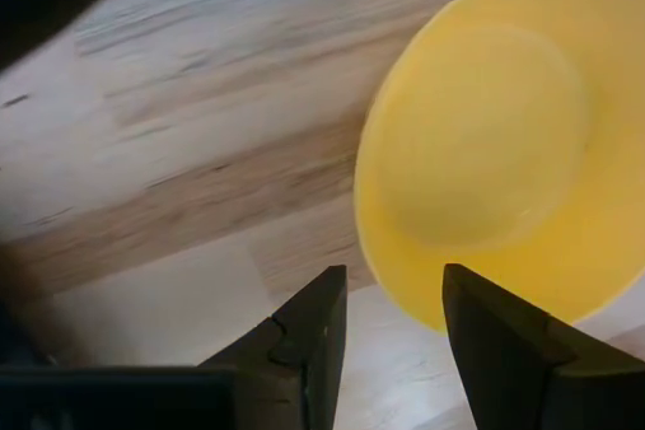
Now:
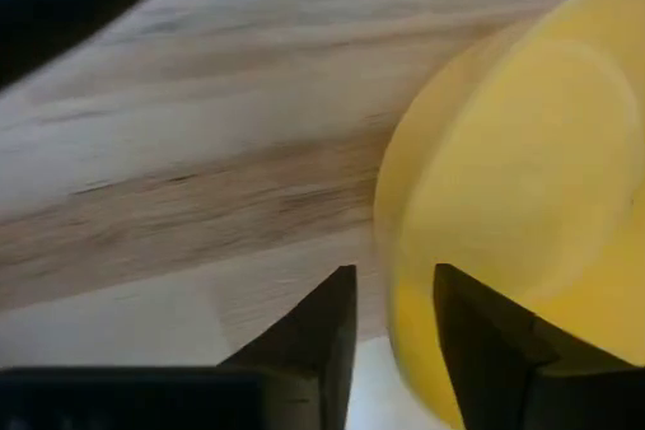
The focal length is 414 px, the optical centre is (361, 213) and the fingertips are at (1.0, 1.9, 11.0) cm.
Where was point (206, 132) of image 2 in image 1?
[233, 133]
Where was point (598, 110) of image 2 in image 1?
[531, 76]
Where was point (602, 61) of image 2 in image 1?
[525, 38]
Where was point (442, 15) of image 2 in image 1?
[393, 22]
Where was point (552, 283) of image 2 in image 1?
[519, 230]
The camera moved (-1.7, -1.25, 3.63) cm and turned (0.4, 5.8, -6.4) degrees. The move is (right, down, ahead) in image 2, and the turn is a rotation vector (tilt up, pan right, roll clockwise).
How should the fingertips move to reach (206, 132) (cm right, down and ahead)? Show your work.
Same point in image 1: (233, 133)
Lens distortion: small
With the camera's turn undone = (233, 133) rotated by (-0.4, -5.8, 6.4) degrees = (196, 116)
Parallax in y = 116 - 132 = -16 px
Pixels from centre = 116 - 213 = -97 px
Depth = (focal length × move down - pixels from centre × move ahead) / parallax = (414 × (-1.25) - (-97) × 3.63) / (-16) = (-517.5 - (-352.11)) / (-16) = -165.39 / (-16) = 10.3 cm
Right of the camera = (x - centre x) × depth / focal length = (206 - 361) × 10.3 / 414 = -3.9 cm
Down from the camera = (y - centre y) × depth / focal length = (132 - 213) × 10.3 / 414 = -2.0 cm
Offset = (right, down, depth) - fingertips = (-3.9, -2.0, 10.3) - (1.0, 1.9, 11.0) = (-4.9, -3.9, -0.7) cm
Would closing now pinch that exact spot? no
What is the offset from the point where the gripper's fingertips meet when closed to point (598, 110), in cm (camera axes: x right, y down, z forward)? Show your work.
Same point in image 1: (531, 76)
Lens distortion: small
With the camera's turn undone = (531, 76) rotated by (-0.4, -5.8, 6.4) degrees = (497, 101)
Parallax in x = 497 - 598 = -101 px
Pixels from centre = 497 - 361 = 136 px
Depth = (focal length × move right - pixels from centre × move ahead) / parallax = (414 × (-1.7) - 136 × 3.63) / (-101) = (-703.8 - 493.68) / (-101) = -1197.48 / (-101) = 11.9 cm
Right of the camera = (x - centre x) × depth / focal length = (598 - 361) × 11.9 / 414 = 6.8 cm
Down from the camera = (y - centre y) × depth / focal length = (110 - 213) × 11.9 / 414 = -3.0 cm
Offset = (right, down, depth) - fingertips = (6.8, -3.0, 11.9) - (1.0, 1.9, 11.0) = (5.8, -4.9, 0.9) cm
Would closing now pinch that exact spot? no
